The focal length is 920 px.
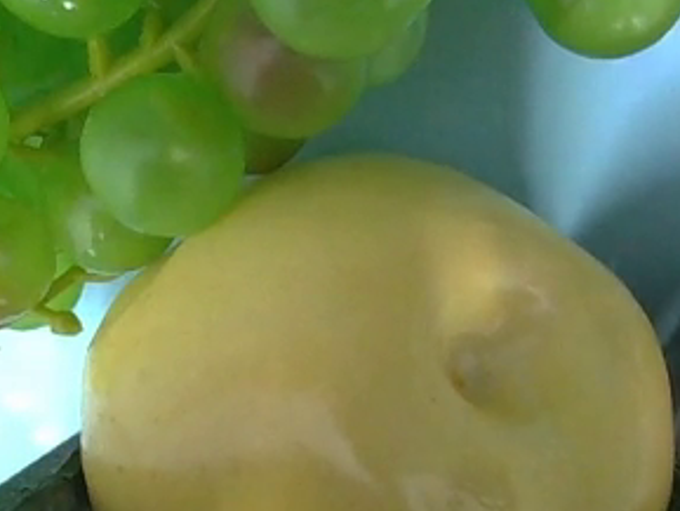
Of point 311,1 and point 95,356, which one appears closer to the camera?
point 311,1

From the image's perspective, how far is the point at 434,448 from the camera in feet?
0.314

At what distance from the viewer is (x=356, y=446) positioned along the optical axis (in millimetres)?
96

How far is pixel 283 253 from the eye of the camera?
0.343 ft

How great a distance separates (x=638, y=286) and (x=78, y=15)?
3.90 inches

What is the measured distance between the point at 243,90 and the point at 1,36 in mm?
32

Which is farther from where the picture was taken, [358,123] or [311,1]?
[358,123]

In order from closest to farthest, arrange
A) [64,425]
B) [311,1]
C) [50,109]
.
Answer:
[311,1], [50,109], [64,425]

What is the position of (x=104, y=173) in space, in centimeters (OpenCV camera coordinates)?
(-2.7, -0.9, 10.6)

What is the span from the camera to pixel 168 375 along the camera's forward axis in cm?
10.4

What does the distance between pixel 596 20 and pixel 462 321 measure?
1.36 inches

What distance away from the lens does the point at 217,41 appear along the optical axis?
4.05 inches

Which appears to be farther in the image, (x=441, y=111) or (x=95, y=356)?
(x=441, y=111)

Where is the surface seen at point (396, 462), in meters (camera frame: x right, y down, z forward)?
(0.006, 0.022, 0.095)

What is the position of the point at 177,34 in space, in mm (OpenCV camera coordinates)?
(-18, -24, 105)

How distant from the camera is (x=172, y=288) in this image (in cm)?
10.9

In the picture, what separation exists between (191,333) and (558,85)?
0.066 metres

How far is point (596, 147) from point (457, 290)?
49 mm

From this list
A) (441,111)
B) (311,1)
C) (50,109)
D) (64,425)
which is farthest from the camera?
(64,425)

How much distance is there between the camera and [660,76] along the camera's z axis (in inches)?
5.20

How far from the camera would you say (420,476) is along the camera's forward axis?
0.095 m

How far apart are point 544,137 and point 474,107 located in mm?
12

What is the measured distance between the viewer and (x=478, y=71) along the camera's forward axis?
0.441ft
